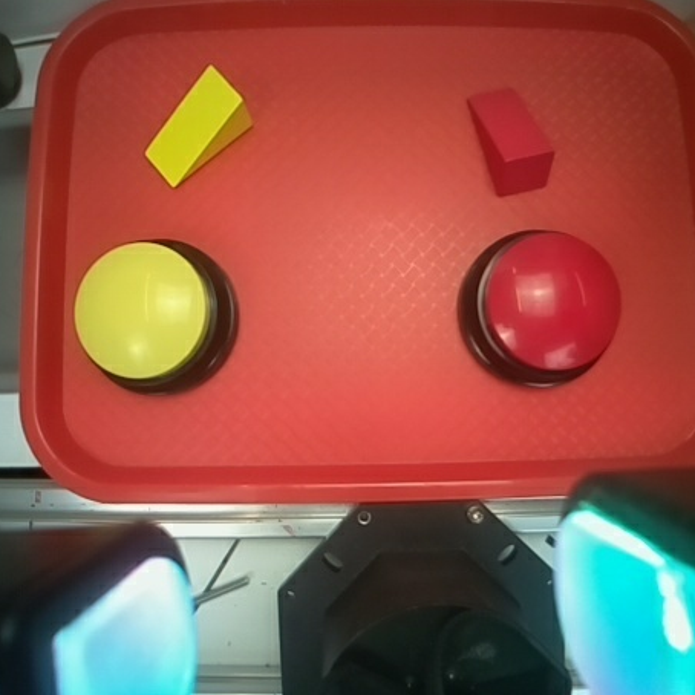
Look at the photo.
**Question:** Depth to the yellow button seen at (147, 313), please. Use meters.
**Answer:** Looks like 0.260 meters.

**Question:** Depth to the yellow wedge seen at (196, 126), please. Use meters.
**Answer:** Looks like 0.284 meters.

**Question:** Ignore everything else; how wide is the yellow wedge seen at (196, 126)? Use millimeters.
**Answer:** Looks like 34 millimeters.

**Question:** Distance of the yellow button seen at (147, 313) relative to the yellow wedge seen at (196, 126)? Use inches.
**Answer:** ~4.5 inches

